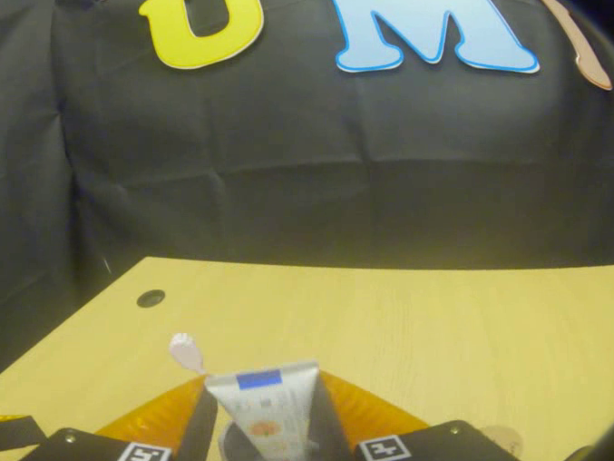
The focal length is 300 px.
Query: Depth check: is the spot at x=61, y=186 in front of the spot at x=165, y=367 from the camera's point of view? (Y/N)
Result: N
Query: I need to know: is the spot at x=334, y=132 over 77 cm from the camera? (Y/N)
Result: N
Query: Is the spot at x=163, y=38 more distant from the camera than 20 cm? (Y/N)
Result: Y
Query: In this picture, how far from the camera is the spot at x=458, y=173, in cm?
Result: approx. 42.5 cm
